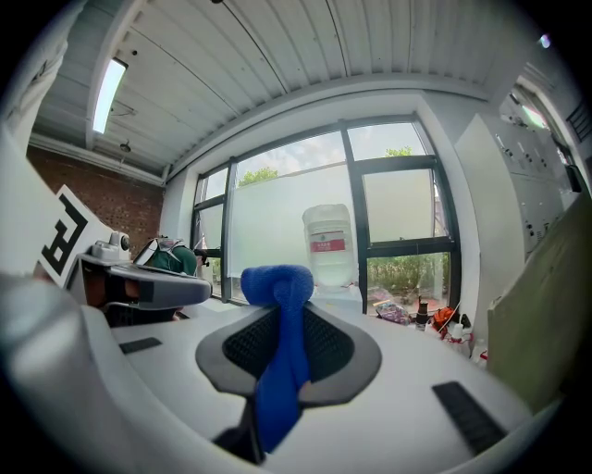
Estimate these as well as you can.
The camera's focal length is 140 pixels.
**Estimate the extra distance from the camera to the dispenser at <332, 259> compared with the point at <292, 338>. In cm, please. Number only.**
59

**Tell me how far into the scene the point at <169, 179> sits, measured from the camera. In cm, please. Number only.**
244

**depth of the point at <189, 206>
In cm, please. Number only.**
219

